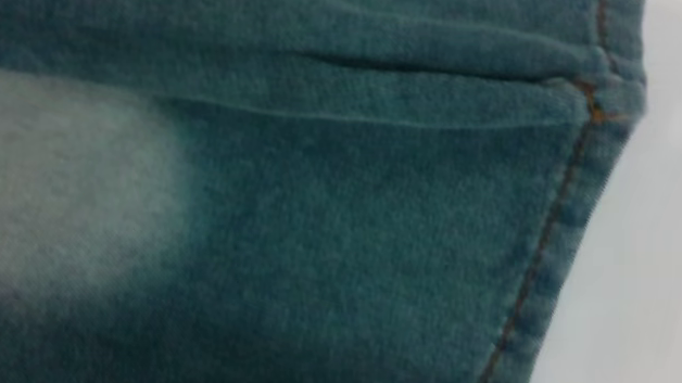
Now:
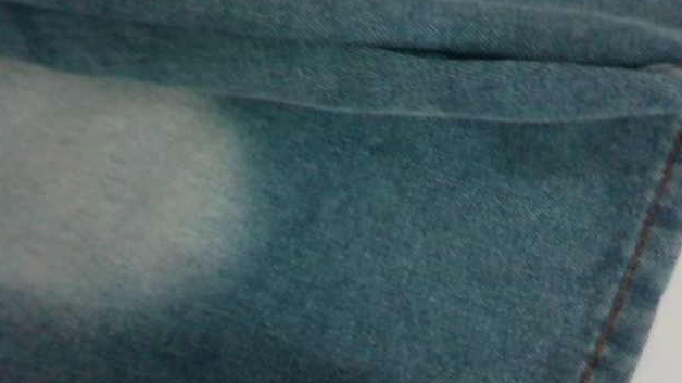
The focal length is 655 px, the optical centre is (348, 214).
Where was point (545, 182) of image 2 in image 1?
[461, 183]
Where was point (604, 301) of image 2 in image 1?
[511, 290]
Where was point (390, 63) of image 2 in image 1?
[318, 73]
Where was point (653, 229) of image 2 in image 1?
[555, 225]
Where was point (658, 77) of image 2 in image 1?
[550, 91]
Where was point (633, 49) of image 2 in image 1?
[536, 63]
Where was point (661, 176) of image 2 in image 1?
[563, 177]
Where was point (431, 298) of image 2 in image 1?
[359, 288]
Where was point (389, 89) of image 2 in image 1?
[316, 95]
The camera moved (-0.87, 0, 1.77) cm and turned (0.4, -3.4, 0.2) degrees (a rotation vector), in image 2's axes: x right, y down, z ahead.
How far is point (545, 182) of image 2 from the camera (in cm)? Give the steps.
Same point in image 1: (461, 183)
Lens distortion: small
Corrected for the turn = (461, 183) rotated by (-0.4, 3.4, -0.2) degrees = (501, 187)
Parallax in x = 501 − 545 = -44 px
Pixels from centre = 501 − 348 = 153 px
Depth = (focal length × move right − pixels from centre × move ahead) ÷ parallax = (655 × (-0.87) − 153 × 1.77) ÷ (-44) = (-569.85 − 270.81) ÷ (-44) = -840.66 ÷ (-44) = 19.1 cm
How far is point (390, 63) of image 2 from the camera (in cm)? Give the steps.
Same point in image 1: (318, 73)
Lens distortion: small
Corrected for the turn = (318, 73) rotated by (-0.4, 3.4, -0.2) degrees = (356, 78)
Parallax in x = 356 − 390 = -34 px
Pixels from centre = 356 − 348 = 8 px
Depth = (focal length × move right − pixels from centre × move ahead) ÷ parallax = (655 × (-0.87) − 8 × 1.77) ÷ (-34) = (-569.85 − 14.16) ÷ (-34) = -584.01 ÷ (-34) = 17.2 cm
